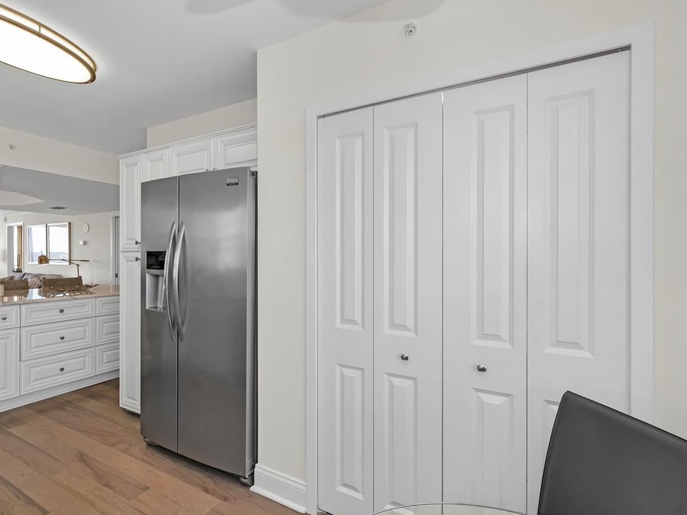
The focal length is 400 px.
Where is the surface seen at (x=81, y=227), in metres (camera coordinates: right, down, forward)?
(-5.15, -0.58, 7.30)

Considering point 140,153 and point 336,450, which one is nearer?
point 336,450

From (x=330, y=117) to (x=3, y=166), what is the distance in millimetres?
3462

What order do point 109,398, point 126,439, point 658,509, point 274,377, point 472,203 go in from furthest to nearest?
point 109,398 > point 126,439 > point 274,377 > point 472,203 > point 658,509

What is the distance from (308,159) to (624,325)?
60.6 inches

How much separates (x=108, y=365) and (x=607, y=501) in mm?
4565

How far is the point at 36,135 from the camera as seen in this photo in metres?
3.74

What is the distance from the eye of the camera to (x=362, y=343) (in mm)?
1979

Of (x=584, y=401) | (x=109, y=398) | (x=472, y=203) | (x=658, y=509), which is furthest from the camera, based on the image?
(x=109, y=398)

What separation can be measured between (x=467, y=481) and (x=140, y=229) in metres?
2.59

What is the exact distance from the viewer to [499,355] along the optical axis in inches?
66.2

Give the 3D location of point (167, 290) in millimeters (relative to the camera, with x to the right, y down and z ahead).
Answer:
(-1143, 216, 2446)

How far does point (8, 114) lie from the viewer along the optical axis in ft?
10.4

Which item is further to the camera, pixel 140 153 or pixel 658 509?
pixel 140 153

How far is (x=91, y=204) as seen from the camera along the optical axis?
5937 millimetres

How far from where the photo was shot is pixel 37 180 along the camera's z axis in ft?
13.7

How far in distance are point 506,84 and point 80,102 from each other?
3103mm

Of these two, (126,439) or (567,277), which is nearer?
(567,277)

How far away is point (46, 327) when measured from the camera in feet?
11.5

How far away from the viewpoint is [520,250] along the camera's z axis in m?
1.66

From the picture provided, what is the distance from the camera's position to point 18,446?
2579 millimetres

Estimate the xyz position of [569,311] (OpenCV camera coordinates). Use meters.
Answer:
(0.85, 0.21, 1.58)

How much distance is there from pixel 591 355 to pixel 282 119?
1.85 meters
